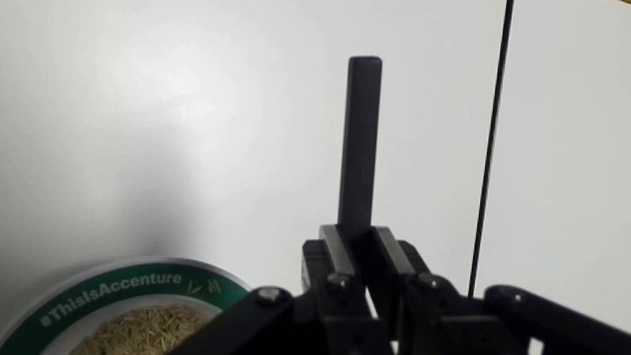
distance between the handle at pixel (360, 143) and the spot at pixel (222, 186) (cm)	16.3
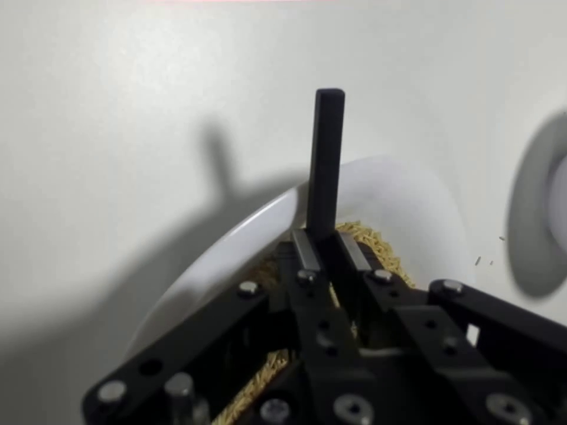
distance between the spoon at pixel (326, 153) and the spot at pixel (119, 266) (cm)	9.4
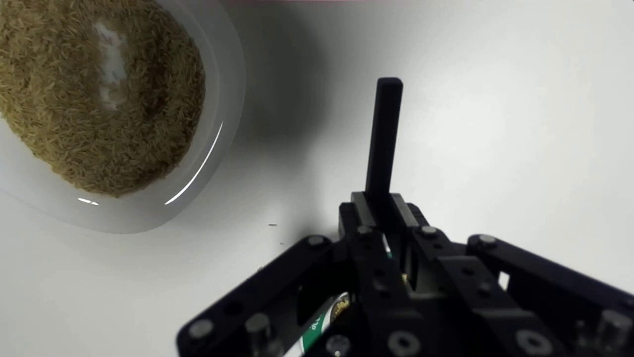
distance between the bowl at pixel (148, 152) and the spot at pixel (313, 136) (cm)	13.1
